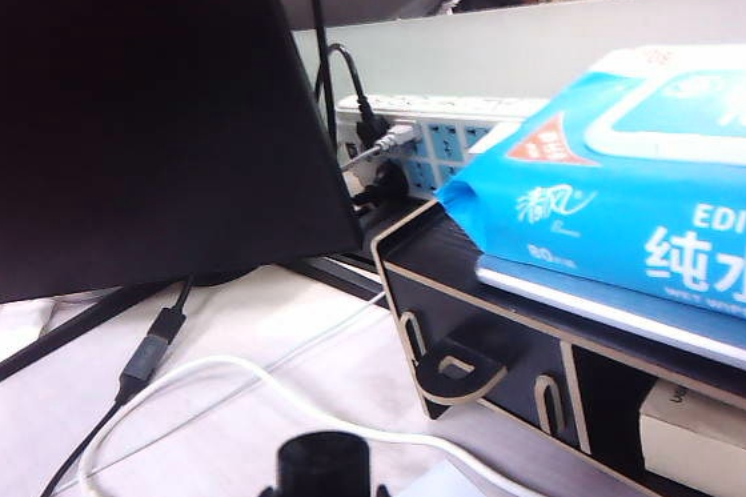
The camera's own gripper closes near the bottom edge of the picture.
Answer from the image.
Along the approach axis only, how far from the fingertips to the blue pack @ x=656, y=180? In millimetres, please. Format: JSON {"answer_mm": 108}
Lateral offset direction of the blue pack @ x=656, y=180 relative to the TCP: left or right? Format: JSON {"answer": "right"}
